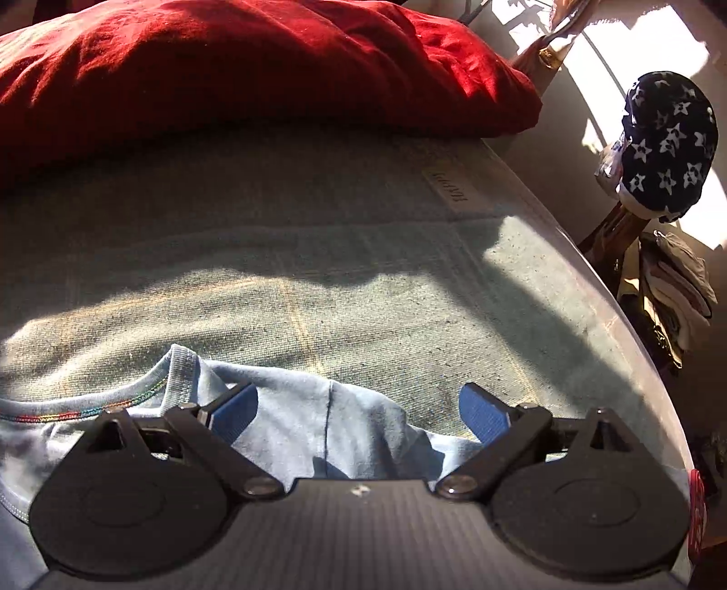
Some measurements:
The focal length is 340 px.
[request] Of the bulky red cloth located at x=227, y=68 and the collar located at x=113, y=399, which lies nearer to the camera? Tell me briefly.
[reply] The collar, by the look of it.
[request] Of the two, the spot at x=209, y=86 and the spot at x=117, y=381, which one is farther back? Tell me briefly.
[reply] The spot at x=209, y=86 is the farther one.
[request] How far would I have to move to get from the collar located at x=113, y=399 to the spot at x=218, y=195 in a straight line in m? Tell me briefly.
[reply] ~0.185 metres
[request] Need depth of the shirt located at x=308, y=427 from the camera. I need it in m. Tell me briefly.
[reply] About 0.170 metres from the camera.
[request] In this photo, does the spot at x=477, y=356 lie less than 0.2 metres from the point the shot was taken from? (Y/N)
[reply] N
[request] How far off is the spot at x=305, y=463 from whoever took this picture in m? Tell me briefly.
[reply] Close to 0.160 metres.
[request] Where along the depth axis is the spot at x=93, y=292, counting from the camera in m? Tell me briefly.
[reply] I'd estimate 0.179 metres.
